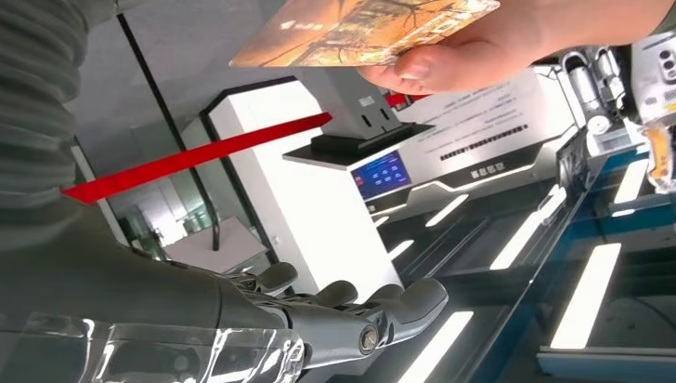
Operator: What is the distance between the camera and pixel (x=635, y=311)? Round it.
Robot: 2.8 m
Operator: Please determine how far apart pixel (x=635, y=311) and pixel (x=323, y=151) are. Round it.
Robot: 2.8 m
Operator: Is the distance from the camera to pixel (x=578, y=349) greater than the distance to pixel (x=369, y=135)?
Robot: yep
Operator: Depth check: which is nearer the camera, pixel (x=323, y=151) or pixel (x=588, y=293)?
Robot: pixel (x=323, y=151)
Operator: Which one is deeper in the image, pixel (x=228, y=22) or pixel (x=215, y=68)?
Robot: pixel (x=215, y=68)
Operator: Distance from pixel (x=588, y=293) to pixel (x=215, y=68)? Round it.
Robot: 3.1 m
